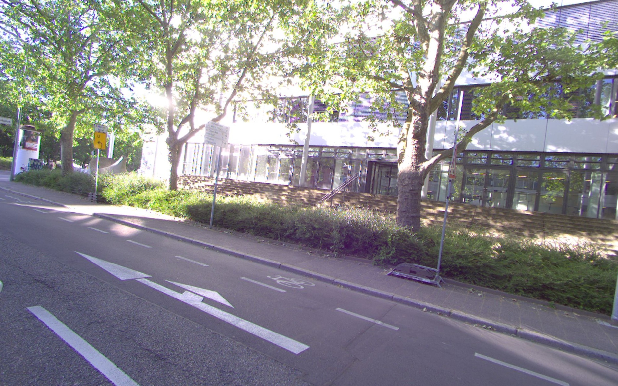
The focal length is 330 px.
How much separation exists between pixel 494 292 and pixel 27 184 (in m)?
25.6

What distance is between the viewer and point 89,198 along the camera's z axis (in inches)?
638

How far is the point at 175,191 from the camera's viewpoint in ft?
45.8

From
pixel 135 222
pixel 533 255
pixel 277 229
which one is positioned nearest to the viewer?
pixel 533 255

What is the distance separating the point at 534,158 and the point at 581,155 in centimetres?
506

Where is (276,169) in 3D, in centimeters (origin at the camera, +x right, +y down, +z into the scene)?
(-295, -203, 2979)

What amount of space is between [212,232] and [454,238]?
24.4 ft

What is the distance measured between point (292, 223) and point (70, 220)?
6.93m

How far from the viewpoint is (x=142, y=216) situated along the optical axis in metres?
12.3

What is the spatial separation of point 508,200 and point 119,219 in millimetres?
18949

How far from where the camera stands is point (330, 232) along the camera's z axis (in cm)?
924

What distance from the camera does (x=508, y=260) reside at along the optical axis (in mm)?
7629

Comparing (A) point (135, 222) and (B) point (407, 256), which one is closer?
(B) point (407, 256)

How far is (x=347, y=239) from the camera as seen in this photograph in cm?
890

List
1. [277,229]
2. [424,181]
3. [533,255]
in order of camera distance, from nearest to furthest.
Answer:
[533,255], [424,181], [277,229]

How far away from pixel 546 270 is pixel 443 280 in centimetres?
211

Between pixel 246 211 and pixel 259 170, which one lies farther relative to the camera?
pixel 259 170

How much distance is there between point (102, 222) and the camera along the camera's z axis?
1069 cm

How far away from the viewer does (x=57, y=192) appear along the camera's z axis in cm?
1802

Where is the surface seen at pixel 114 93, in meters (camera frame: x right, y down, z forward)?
(-12.44, -6.15, 20.98)

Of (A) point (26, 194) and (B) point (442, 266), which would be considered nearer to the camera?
(B) point (442, 266)

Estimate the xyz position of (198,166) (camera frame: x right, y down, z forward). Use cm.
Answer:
(-996, -225, 2944)

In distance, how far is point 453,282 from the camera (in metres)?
7.30
